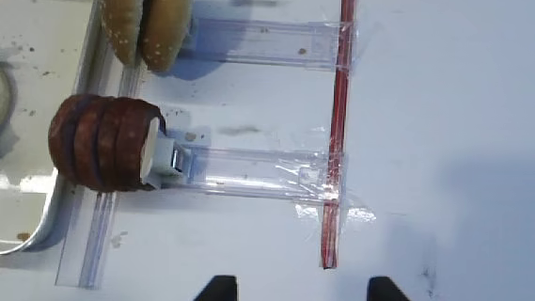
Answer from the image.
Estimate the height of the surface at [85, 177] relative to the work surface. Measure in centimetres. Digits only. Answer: 4.9
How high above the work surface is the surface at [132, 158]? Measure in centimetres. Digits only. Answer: 5.2
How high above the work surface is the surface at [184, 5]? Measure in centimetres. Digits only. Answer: 7.5
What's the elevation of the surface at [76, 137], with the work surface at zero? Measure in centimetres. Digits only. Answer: 6.5
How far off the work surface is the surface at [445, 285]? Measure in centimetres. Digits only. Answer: 0.0
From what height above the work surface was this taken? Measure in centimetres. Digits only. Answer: 32.7
